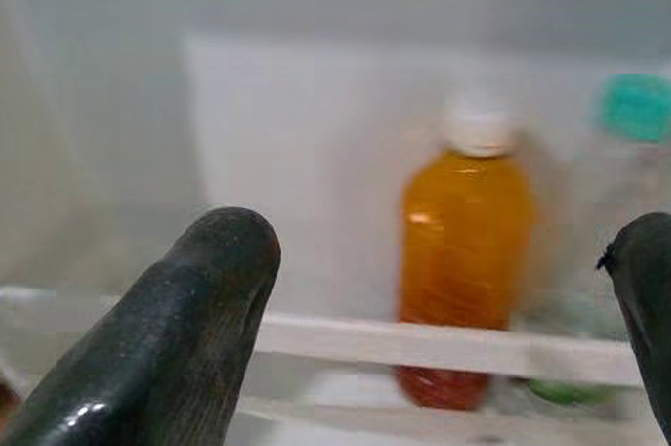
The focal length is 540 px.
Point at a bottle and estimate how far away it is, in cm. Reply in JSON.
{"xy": [468, 203], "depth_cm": 20.5}
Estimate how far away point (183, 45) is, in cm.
22.5
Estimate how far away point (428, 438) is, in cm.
28.2
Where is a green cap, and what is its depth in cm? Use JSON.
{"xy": [644, 104], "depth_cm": 18.6}
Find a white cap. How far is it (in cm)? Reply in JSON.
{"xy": [479, 126], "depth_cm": 19.6}
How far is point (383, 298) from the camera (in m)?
0.30
